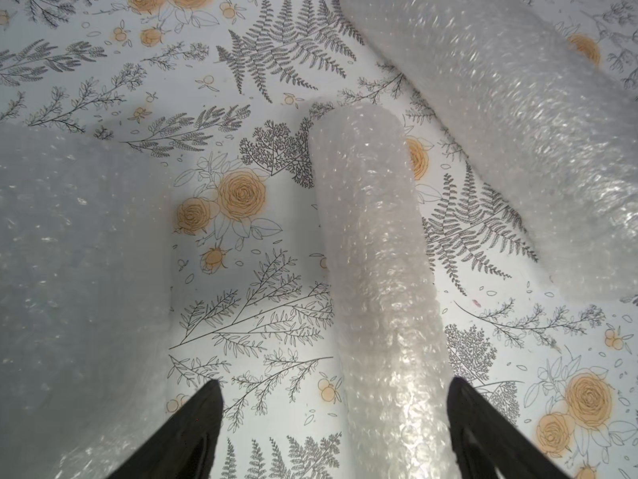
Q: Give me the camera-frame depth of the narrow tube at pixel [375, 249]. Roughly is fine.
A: approx. 0.16 m
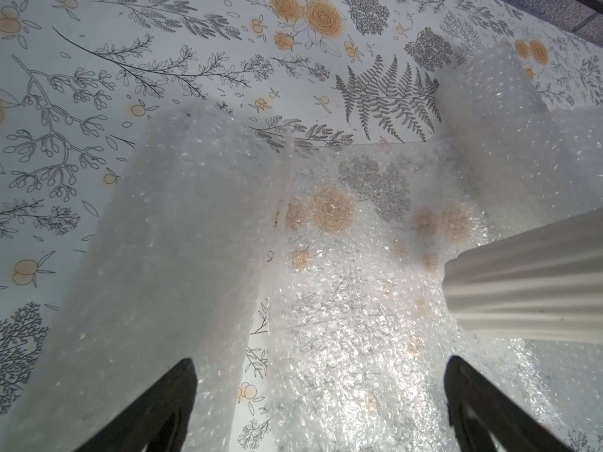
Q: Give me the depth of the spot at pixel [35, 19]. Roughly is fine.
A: approx. 0.20 m
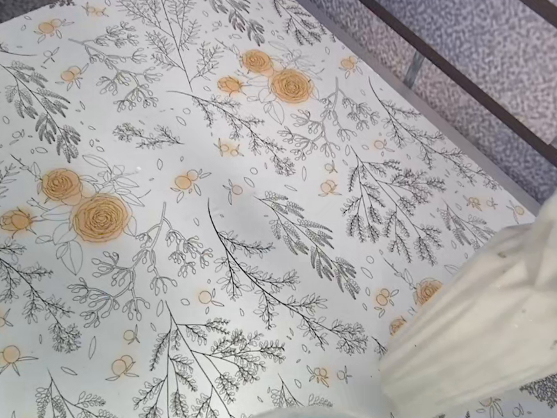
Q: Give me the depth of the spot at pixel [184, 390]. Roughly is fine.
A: approx. 0.27 m
